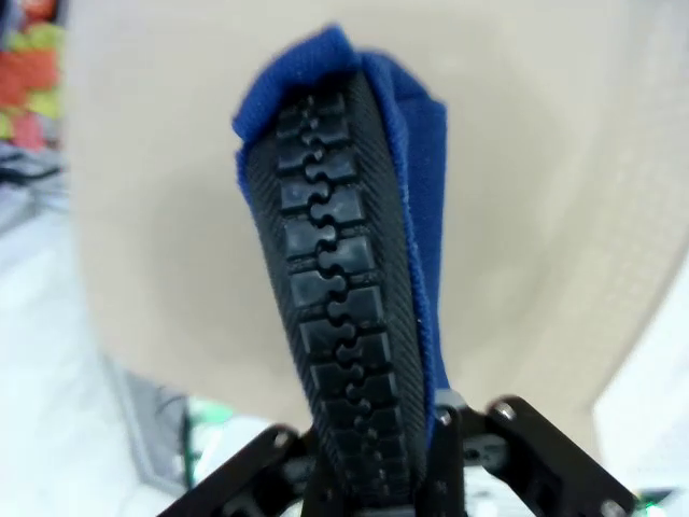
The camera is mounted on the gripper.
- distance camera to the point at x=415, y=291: 0.07 metres.
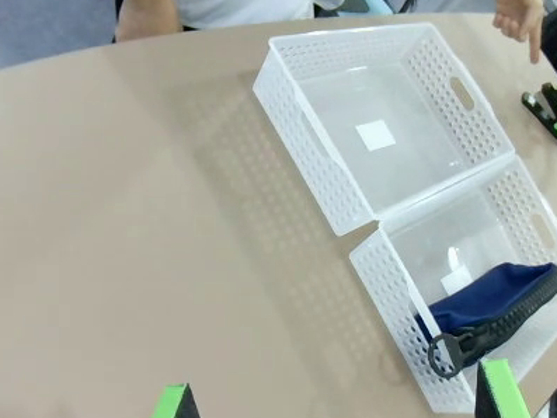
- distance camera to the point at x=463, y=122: 0.66 metres.
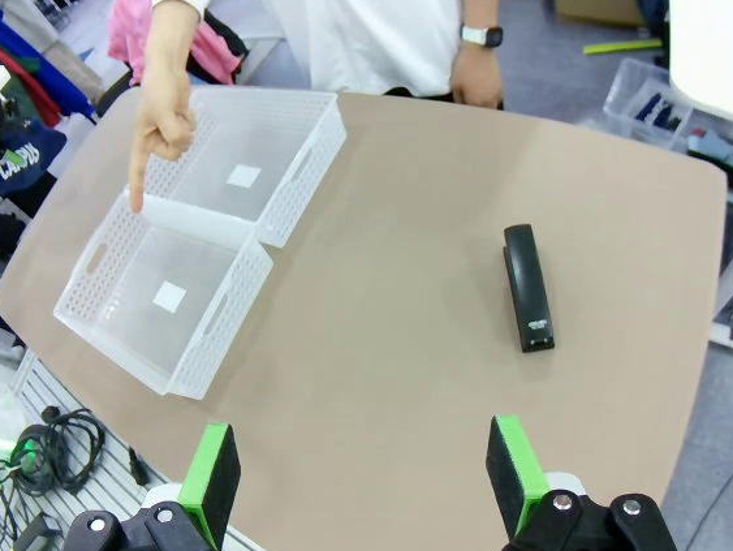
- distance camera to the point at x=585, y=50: 1.79 metres.
